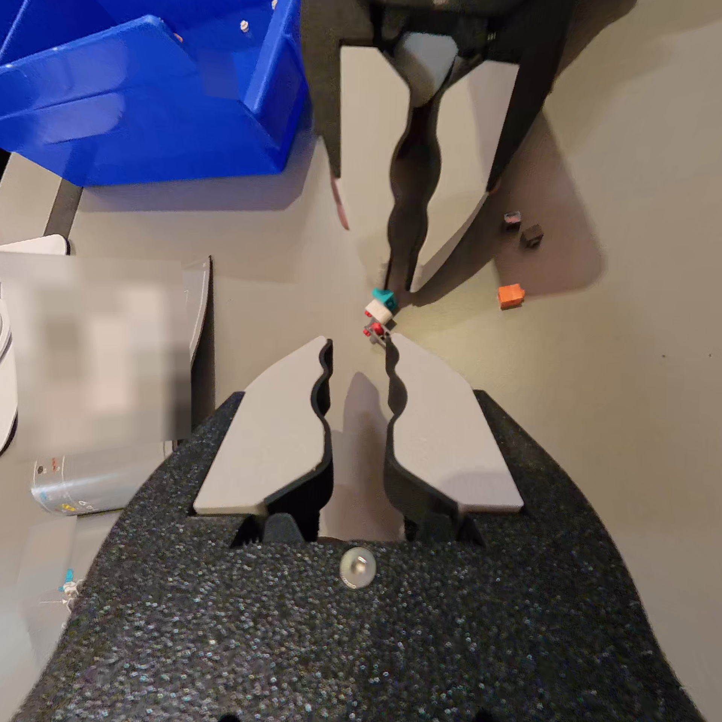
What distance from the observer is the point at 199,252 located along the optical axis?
245 millimetres

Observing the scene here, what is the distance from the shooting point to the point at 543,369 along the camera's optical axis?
147 millimetres

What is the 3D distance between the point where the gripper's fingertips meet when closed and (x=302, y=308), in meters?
0.073

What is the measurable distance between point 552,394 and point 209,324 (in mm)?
223

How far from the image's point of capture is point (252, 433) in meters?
0.079

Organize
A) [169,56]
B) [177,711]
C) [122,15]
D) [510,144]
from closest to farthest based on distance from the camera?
[177,711], [510,144], [169,56], [122,15]

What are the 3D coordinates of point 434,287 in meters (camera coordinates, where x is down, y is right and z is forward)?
(-0.042, 0.042, 0.174)

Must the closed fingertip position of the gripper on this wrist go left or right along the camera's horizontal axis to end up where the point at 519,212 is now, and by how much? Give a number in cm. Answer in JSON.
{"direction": "right", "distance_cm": 8.4}

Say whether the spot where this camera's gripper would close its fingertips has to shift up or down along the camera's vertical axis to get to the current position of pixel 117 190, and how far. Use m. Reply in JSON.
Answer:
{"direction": "up", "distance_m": 0.161}

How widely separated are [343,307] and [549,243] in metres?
0.118

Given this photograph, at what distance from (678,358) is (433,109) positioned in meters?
0.146

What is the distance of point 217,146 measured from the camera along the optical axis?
214 mm

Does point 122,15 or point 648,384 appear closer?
point 648,384

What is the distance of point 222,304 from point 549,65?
21.6cm

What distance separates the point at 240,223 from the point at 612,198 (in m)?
0.238

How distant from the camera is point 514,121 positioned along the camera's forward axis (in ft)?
0.387

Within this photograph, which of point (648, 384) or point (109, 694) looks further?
point (648, 384)

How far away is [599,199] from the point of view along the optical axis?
155mm

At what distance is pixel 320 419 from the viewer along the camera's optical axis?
8.5cm

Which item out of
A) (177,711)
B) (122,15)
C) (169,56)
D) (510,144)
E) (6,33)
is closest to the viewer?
(177,711)

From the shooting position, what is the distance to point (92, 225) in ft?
0.996

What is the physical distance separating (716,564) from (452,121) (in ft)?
0.644

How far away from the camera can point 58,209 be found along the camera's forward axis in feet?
1.091

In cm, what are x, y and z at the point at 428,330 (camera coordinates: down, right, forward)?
(-1.7, 3.8, 17.0)

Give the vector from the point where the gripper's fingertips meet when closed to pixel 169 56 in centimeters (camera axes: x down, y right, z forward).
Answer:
(-14.2, -9.4, 0.6)

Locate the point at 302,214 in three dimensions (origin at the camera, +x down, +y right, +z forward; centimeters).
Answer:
(-10.6, -4.2, 21.8)
